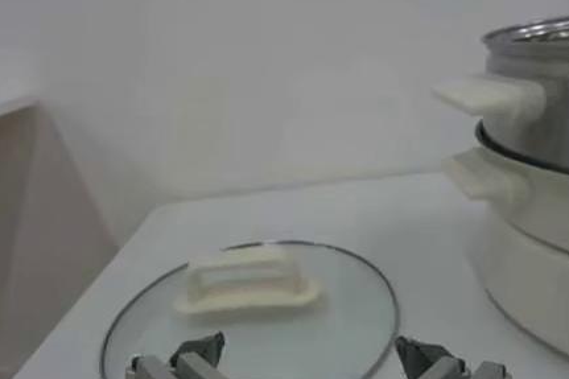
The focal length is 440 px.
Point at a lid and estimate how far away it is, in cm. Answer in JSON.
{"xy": [297, 300], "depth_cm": 39.5}
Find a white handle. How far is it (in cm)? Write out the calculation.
Position in the image: (247, 277)
Edges: (244, 248), (248, 306)
Size in the image = sqrt((248 - 244)^2 + (306 - 248)^2) = 58 px
Real size ≈ 5.5 cm
Depth = focal length * real size / size in the image = 440 * 5.5 / 58 = 41.7 cm
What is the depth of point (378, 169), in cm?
68.8
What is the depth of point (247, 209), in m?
0.660
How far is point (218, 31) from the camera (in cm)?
61.6
